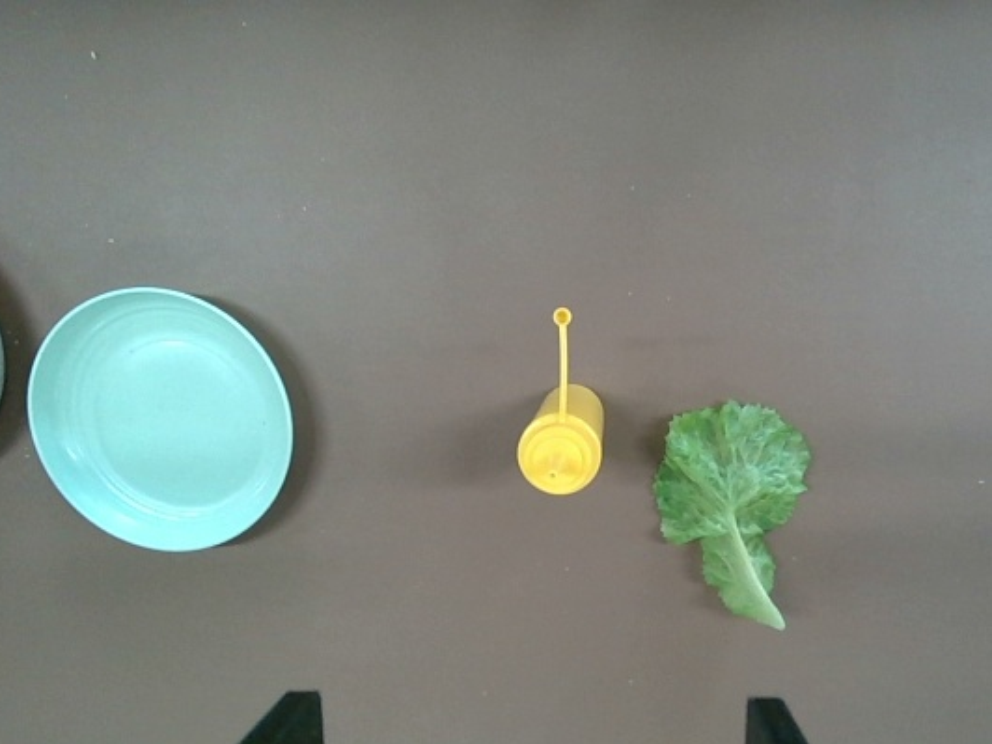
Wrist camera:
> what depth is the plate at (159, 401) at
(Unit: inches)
21.6 in
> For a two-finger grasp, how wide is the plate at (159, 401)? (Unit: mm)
200 mm
